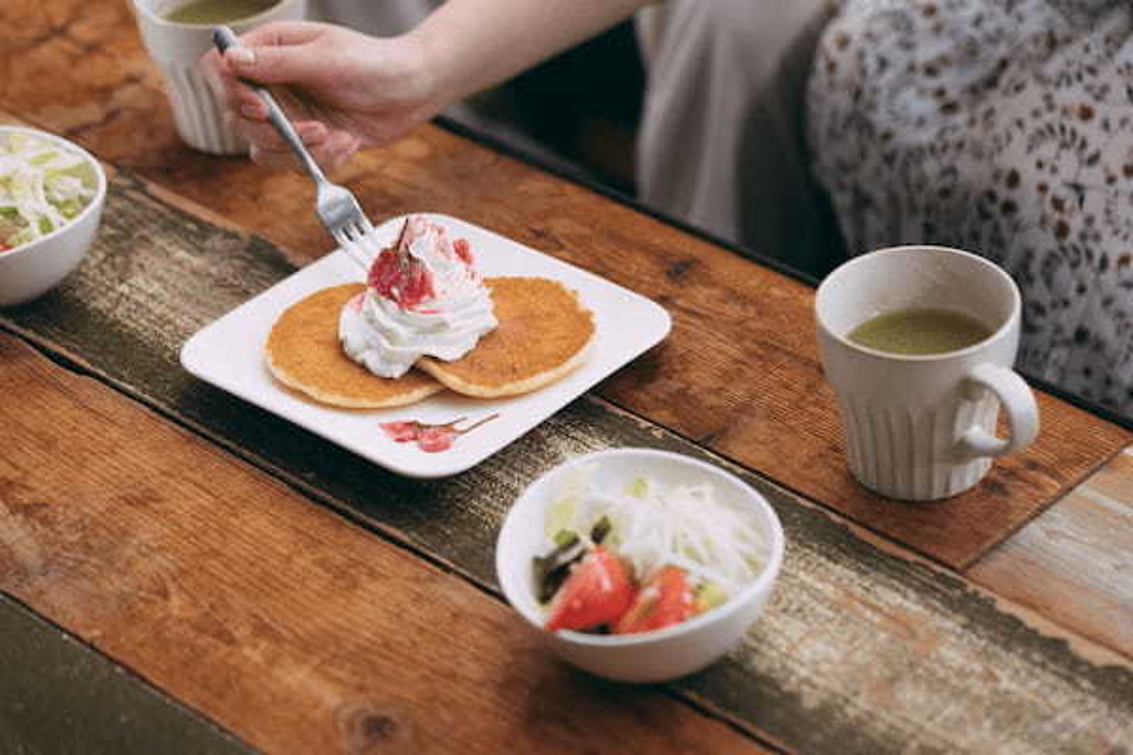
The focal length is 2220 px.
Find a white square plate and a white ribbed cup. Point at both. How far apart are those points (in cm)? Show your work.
White square plate: at (359, 429), depth: about 99.1 cm
White ribbed cup: at (924, 391), depth: about 90.7 cm
Gap across the image: about 23.9 cm
Depth gap = 99.1 - 90.7 = 8.4 cm
Straight-line distance = sqrt(gap across the image^2 + depth gap^2) = sqrt(23.9^2 + 8.4^2) = 25.3 cm
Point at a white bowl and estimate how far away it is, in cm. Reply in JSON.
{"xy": [644, 646], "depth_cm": 83.3}
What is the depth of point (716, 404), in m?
1.026
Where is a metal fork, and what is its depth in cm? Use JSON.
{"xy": [327, 191], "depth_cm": 112.1}
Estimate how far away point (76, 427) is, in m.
1.025
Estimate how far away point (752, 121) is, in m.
1.504
